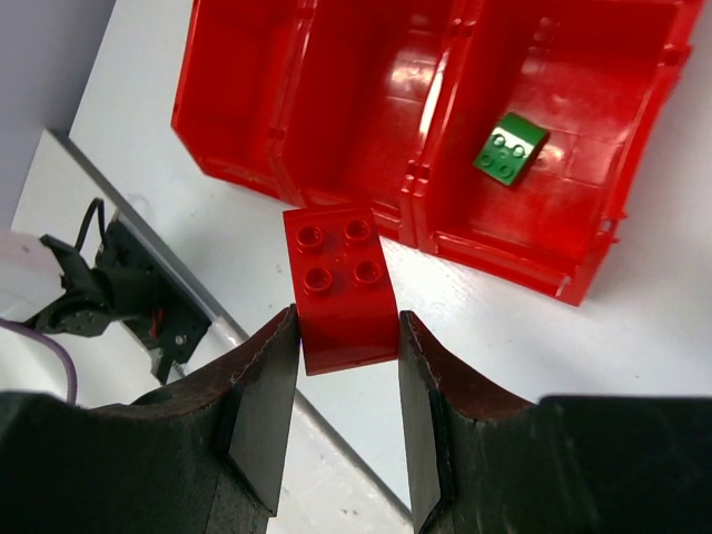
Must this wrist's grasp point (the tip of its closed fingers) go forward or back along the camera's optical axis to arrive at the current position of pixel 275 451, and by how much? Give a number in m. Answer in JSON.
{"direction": "back", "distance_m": 0.041}

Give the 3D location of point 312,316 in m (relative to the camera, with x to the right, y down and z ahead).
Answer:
(-0.017, 0.017, 0.143)

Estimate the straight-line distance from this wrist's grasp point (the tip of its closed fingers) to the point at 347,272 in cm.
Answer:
1.6

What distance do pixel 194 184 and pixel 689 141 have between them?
17.78 inches

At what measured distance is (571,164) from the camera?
1.007 ft

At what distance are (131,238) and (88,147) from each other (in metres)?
0.16

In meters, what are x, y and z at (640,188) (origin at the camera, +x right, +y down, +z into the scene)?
(0.186, -0.051, 0.292)

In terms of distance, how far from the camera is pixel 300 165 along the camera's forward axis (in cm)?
35.4

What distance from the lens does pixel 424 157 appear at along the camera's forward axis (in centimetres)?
27.9

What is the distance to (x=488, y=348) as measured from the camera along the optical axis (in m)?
0.34

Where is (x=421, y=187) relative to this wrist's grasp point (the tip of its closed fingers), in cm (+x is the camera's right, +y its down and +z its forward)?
(4.2, -6.8, 13.3)

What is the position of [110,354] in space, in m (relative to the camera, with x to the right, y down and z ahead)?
(-0.342, 0.121, 0.583)

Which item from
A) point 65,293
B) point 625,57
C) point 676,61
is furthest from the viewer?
point 65,293

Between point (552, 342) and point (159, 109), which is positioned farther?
point (159, 109)

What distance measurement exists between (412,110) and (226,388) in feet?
1.05

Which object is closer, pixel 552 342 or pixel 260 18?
pixel 552 342

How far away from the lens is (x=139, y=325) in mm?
535

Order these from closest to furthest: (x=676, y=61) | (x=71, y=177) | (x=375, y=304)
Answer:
(x=375, y=304) → (x=676, y=61) → (x=71, y=177)

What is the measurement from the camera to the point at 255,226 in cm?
45.0

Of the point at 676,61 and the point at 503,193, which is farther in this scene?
the point at 503,193

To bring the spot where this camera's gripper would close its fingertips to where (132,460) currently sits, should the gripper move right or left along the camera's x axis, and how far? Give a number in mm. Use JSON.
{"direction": "left", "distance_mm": 21}

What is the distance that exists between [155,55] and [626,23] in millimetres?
484

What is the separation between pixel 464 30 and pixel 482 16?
0.01m

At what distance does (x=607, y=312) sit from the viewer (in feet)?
1.00

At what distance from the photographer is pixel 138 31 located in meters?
0.52

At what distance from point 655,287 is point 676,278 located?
0.01 m

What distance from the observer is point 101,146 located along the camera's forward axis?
22.09 inches
